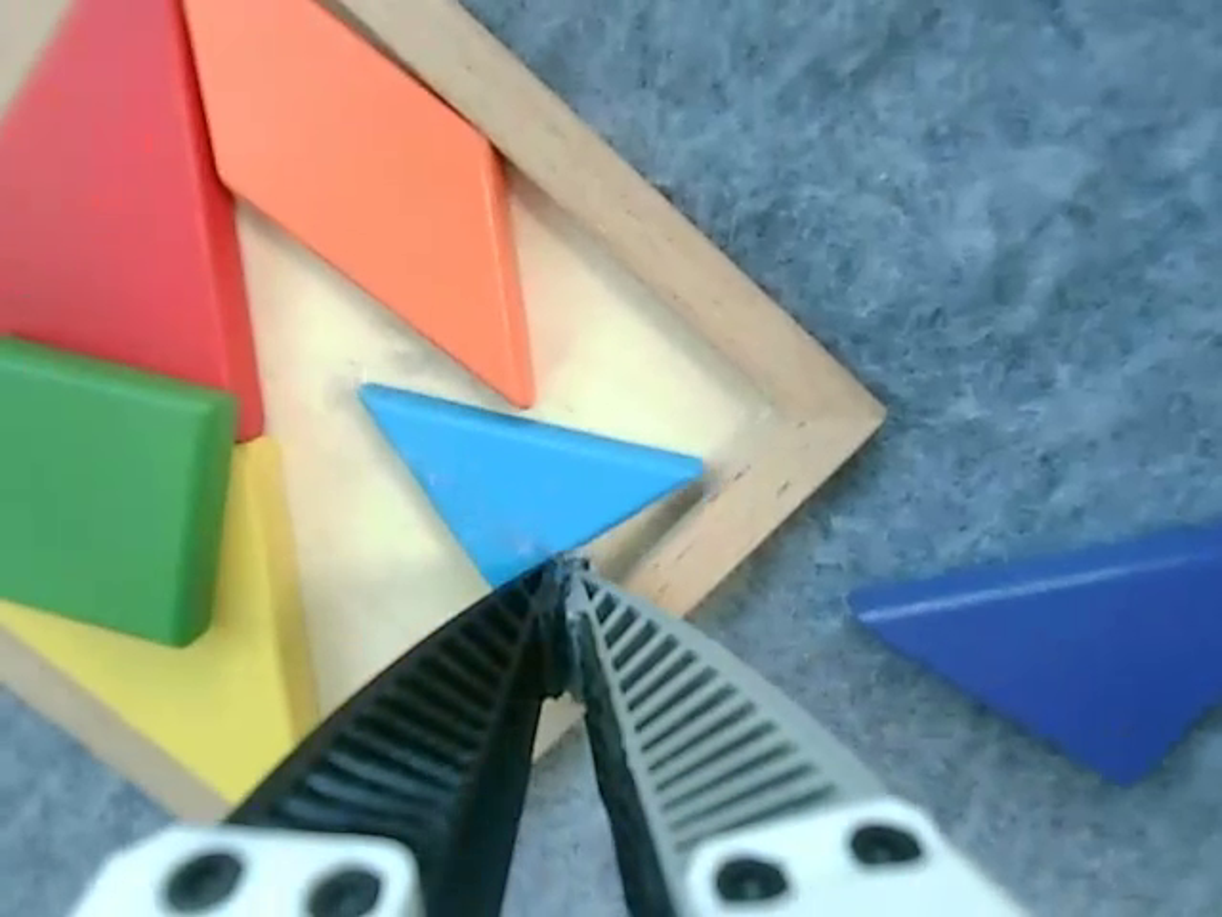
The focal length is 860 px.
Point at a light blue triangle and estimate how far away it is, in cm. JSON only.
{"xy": [526, 488], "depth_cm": 11.7}
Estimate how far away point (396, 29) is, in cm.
10.4
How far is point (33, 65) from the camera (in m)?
0.108
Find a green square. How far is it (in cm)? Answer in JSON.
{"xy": [105, 480], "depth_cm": 11.1}
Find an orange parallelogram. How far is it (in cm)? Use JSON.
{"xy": [365, 191], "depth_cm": 10.7}
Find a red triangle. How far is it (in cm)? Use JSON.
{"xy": [105, 191], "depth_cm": 11.0}
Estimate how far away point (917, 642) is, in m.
0.116
